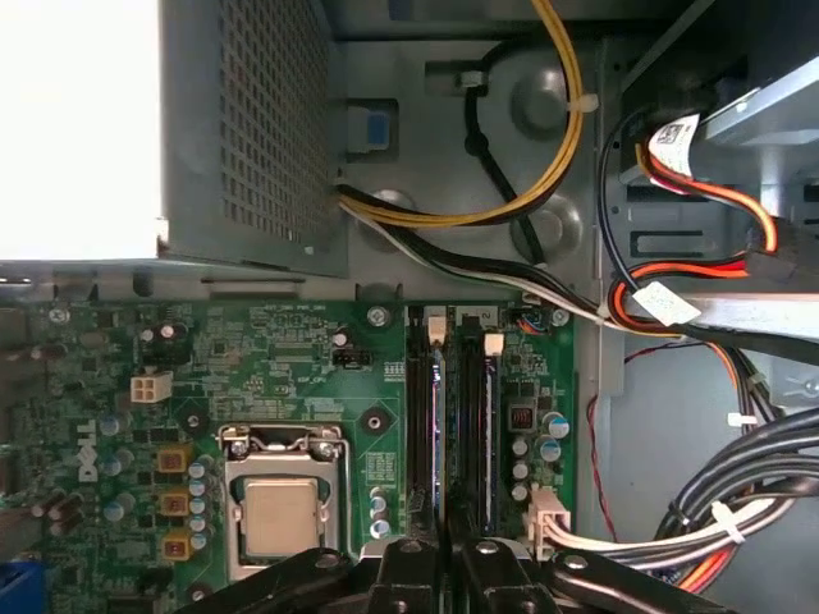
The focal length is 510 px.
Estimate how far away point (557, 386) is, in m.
0.20
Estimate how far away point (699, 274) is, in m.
0.15
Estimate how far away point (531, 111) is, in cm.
20.8
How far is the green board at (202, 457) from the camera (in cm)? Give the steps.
Real size ≈ 11.9 cm
Edges: (202, 302), (202, 585)
Apparent size = 585 - 302 = 283 px
Depth = focal length × real size / apparent size = 510 × 11.9 / 283 = 21.4 cm
